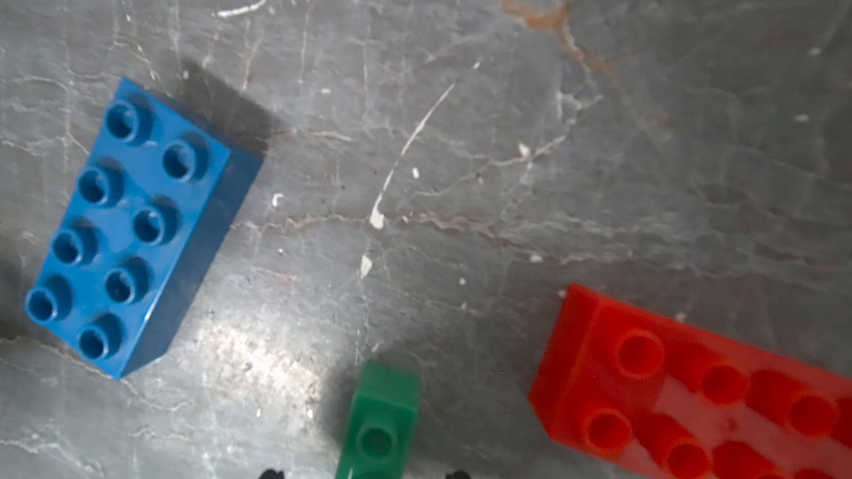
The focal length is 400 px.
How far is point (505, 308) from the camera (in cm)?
10.0
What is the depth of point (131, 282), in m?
0.091
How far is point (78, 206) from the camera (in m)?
0.096
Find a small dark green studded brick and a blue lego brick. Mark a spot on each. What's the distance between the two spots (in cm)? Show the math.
Small dark green studded brick: pixel (384, 407), depth ≈ 9.1 cm
Blue lego brick: pixel (163, 183), depth ≈ 9.3 cm
Offset across the image ≈ 7.0 cm
Depth offset = 9.3 - 9.1 = 0.2 cm
Straight-line distance = √(offset across the image² + depth offset²) = √(7.0² + 0.2²) = 7.0 cm
